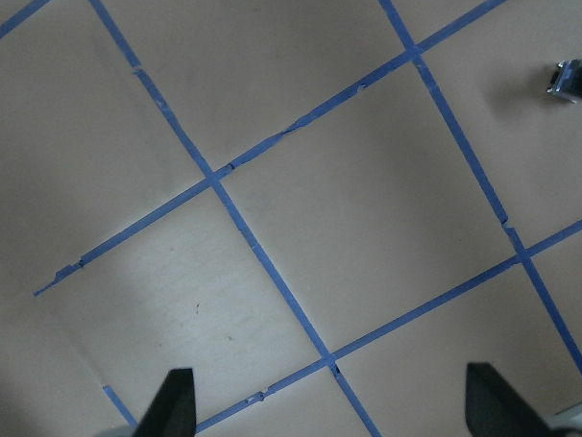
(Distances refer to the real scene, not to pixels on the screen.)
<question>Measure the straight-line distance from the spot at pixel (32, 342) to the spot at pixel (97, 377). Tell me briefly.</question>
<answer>Best guess: 0.086 m.</answer>
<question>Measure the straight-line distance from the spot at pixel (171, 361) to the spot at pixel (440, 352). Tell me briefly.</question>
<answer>Best guess: 0.306 m.</answer>
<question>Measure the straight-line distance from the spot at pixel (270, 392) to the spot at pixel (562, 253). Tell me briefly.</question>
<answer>Best guess: 0.354 m.</answer>
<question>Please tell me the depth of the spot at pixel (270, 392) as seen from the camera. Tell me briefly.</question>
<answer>Roughly 0.520 m.</answer>
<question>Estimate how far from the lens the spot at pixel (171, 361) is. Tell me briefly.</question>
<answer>Approximately 0.519 m.</answer>
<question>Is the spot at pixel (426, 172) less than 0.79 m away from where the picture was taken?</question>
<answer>yes</answer>
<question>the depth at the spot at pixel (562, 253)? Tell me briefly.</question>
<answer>Approximately 0.465 m.</answer>
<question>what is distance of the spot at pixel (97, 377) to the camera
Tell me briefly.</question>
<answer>Roughly 0.529 m from the viewpoint.</answer>
